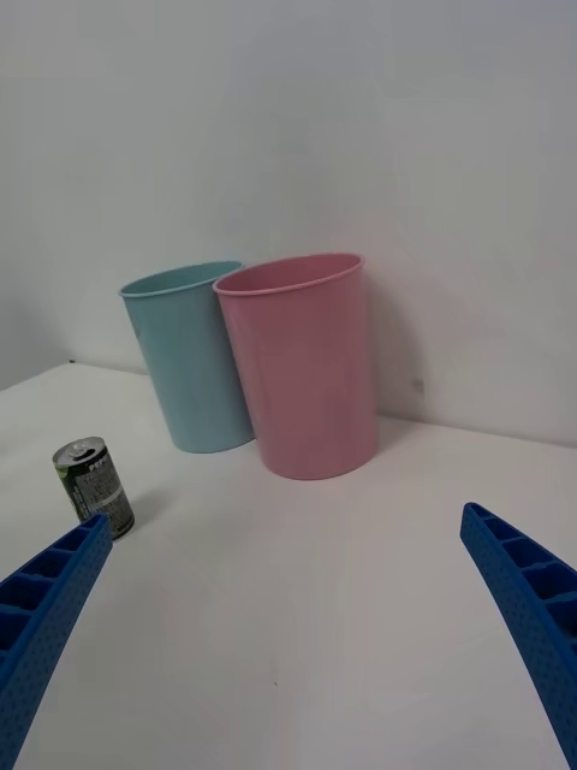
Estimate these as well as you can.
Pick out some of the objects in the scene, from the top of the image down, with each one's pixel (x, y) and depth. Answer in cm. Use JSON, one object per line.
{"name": "pink trash bin", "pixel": [297, 327], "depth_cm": 45.7}
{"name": "light blue trash bin", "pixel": [180, 331], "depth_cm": 55.6}
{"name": "black soda can", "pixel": [85, 468], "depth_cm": 45.9}

